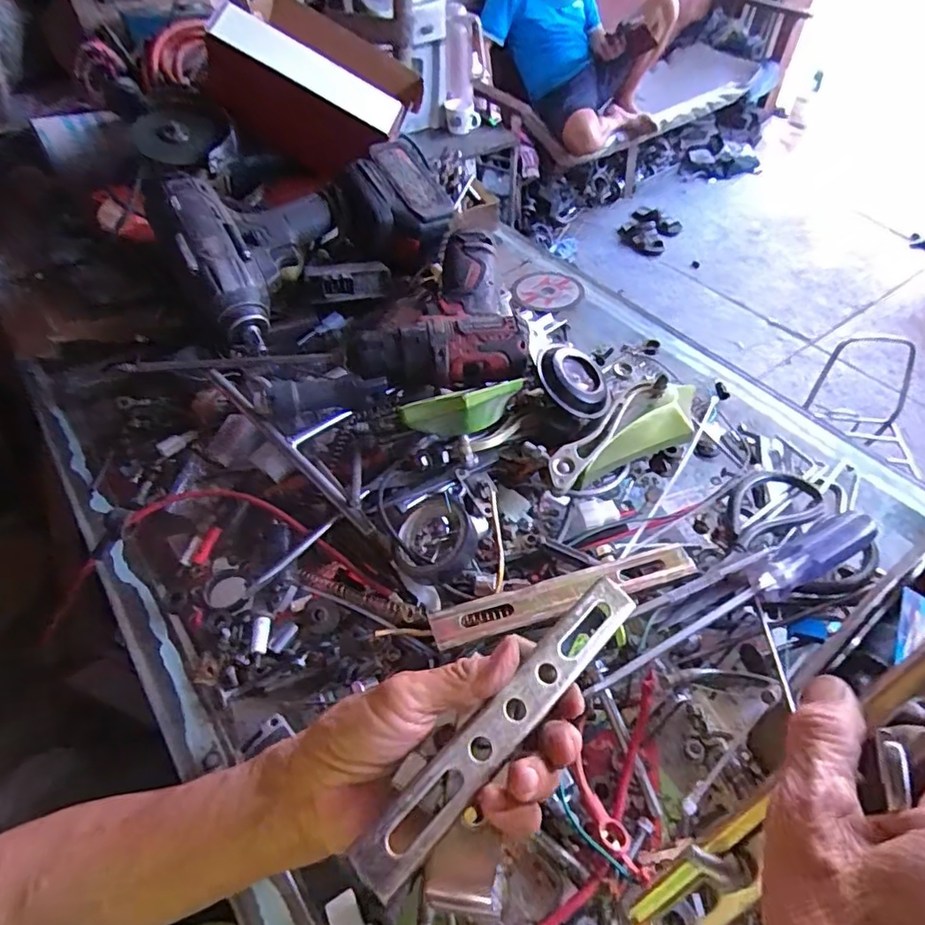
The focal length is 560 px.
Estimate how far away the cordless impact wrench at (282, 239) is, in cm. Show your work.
Edge pixels: (177, 279), (419, 152)
True size across the line of sight ~ 26.6 cm
Apparent size = sqrt((419 - 177)**2 + (279 - 152)**2) = 273 px
Depth = focal length * true size / apparent size = 560 * 26.6 / 273 = 54.6 cm
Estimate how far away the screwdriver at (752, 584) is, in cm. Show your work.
Edge pixels: (585, 692), (875, 522)
True size across the line of sight ~ 20.8 cm
Apparent size = sqrt((875 - 585)**2 + (692 - 522)**2) = 336 px
Depth = focal length * true size / apparent size = 560 * 20.8 / 336 = 34.7 cm
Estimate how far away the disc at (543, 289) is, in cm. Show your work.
Edge pixels: (510, 291), (584, 293)
True size across the line of sight ~ 8.0 cm
Apparent size = sqrt((584 - 510)**2 + (293 - 291)**2) = 74 px
Depth = focal length * true size / apparent size = 560 * 8.0 / 74 = 60.5 cm
